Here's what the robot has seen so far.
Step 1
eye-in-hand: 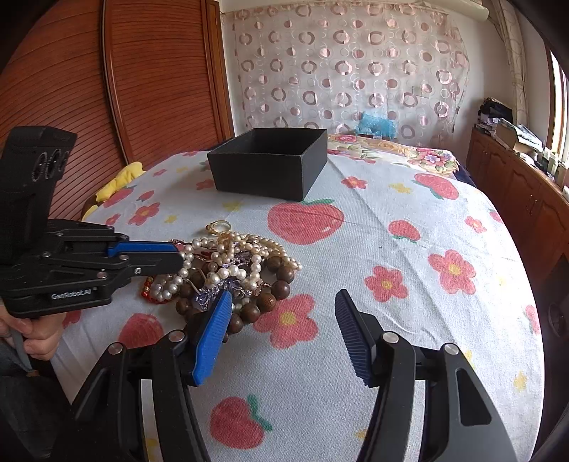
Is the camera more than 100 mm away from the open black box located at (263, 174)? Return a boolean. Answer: True
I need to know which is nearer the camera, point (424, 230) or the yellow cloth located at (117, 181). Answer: Point (424, 230)
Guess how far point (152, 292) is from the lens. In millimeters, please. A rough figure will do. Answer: 155 mm
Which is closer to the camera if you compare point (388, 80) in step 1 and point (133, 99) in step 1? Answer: Point (133, 99) in step 1
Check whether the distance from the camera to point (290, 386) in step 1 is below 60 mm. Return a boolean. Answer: False
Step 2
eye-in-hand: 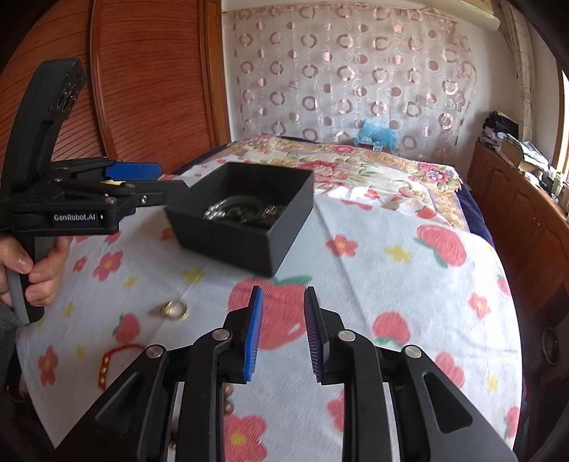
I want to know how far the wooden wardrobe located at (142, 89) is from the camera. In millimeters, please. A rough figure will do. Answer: 664 mm
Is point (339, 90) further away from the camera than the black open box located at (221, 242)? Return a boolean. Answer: True
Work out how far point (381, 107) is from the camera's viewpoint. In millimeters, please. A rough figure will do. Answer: 1532 mm
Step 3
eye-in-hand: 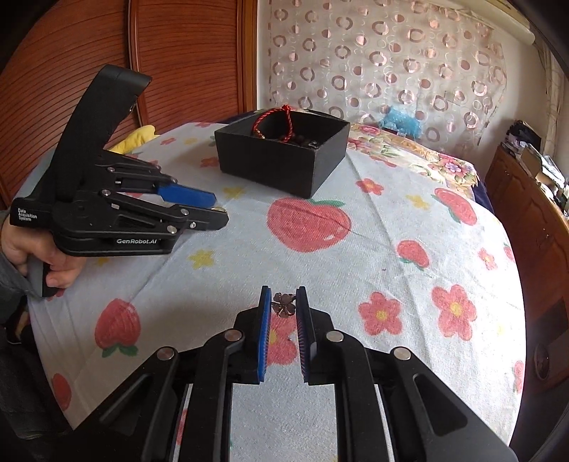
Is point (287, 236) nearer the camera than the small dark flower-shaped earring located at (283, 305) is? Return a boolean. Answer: False
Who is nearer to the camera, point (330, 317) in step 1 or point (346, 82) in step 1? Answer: Point (330, 317) in step 1
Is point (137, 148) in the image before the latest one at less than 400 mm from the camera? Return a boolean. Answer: False
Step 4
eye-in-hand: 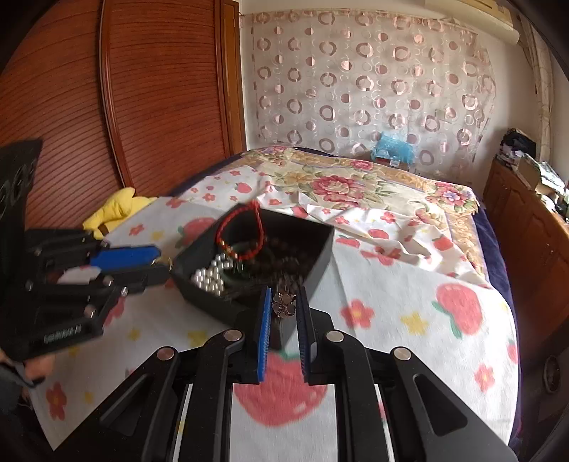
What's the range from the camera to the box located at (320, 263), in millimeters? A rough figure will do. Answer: 206 mm
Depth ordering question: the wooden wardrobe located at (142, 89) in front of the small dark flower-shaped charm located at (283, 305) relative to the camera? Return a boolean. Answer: False
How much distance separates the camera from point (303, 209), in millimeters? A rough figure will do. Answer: 844 mm
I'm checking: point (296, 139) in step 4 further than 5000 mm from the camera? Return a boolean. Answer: False
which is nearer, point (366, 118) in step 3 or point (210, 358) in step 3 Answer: Point (210, 358) in step 3
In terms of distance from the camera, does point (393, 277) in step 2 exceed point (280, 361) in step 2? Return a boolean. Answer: True
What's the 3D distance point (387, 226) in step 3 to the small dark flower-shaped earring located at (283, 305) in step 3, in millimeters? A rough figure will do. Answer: 138 mm
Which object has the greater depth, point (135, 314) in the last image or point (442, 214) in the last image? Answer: Point (442, 214) in the last image
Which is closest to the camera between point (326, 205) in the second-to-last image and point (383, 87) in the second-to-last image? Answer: Point (326, 205) in the second-to-last image
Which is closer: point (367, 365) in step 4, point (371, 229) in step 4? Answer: Point (367, 365) in step 4
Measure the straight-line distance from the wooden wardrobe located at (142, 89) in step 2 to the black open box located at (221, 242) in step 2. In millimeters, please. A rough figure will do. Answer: 1017 mm
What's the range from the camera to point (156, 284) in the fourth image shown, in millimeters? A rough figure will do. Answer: 136 mm
